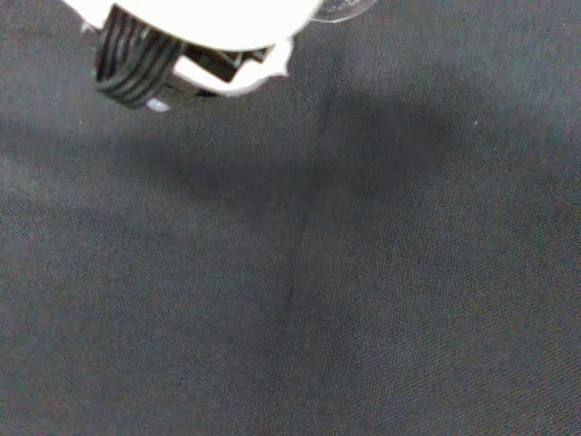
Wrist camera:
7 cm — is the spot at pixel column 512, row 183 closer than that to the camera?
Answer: No
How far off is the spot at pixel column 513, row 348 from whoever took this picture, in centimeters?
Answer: 14.7 cm
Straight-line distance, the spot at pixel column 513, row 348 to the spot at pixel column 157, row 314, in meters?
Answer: 0.094 m
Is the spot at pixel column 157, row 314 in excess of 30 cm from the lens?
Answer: No
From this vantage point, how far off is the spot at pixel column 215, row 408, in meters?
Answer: 0.140 m
